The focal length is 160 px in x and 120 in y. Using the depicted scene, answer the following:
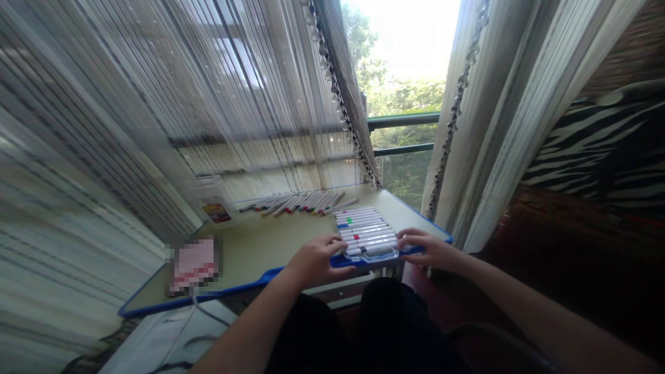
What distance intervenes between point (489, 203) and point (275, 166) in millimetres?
886

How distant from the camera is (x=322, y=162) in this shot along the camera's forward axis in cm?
60.9

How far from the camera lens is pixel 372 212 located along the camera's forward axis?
0.47 m

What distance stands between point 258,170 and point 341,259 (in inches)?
18.08

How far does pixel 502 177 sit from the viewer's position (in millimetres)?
629

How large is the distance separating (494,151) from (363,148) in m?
0.42

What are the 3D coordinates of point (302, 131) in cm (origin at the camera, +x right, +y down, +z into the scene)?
(-11.8, -24.1, 52.5)

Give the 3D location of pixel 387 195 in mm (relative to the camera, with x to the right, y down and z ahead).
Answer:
(177, 39, 607)

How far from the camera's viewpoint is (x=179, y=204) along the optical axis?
0.46 m

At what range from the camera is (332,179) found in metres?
0.68

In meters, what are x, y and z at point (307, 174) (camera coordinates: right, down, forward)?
(-0.125, -0.071, 0.637)

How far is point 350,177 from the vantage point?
69.6 centimetres

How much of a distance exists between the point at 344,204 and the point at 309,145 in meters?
0.29

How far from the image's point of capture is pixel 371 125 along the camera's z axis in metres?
0.61

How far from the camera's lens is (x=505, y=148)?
0.57 m

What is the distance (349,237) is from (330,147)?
40.9 centimetres

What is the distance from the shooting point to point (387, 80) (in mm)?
6189

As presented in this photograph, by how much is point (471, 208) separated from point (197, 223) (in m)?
0.96
